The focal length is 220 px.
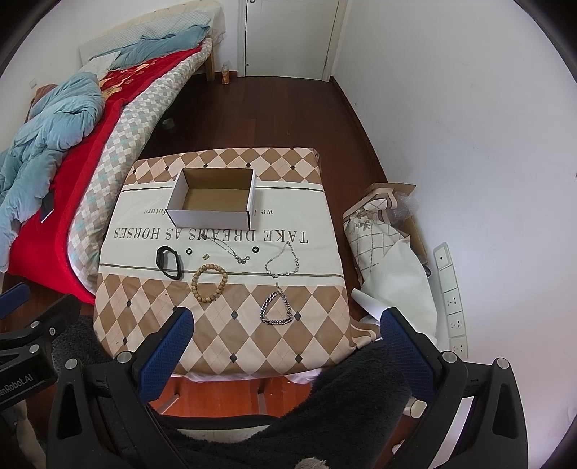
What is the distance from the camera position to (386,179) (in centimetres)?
113.8

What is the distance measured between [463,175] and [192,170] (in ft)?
2.82

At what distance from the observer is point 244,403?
26.35 inches

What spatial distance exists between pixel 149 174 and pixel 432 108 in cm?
109.2

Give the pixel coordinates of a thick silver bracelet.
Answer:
[276,308]

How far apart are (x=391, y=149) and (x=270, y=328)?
43.85 inches

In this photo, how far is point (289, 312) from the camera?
41.5 cm

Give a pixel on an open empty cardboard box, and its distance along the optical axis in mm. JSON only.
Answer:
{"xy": [213, 200], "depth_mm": 509}

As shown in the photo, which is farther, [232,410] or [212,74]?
[212,74]

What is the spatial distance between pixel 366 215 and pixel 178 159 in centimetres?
70.3

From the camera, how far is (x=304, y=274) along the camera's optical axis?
45.4 cm

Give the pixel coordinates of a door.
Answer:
(288,36)

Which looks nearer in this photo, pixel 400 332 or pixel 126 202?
pixel 400 332

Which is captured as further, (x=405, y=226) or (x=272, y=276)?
(x=405, y=226)

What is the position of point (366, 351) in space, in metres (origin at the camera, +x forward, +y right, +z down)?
(0.364, 0.148, 0.198)

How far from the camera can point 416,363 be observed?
0.07m

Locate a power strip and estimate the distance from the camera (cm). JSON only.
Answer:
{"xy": [450, 295], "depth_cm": 64.9}

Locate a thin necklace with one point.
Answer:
(230,250)

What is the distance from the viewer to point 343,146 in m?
1.34

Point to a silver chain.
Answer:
(283,261)

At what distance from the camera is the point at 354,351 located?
0.40 metres

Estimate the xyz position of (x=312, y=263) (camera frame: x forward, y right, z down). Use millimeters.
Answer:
(466, 53, 39)

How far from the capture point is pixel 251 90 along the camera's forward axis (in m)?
1.60
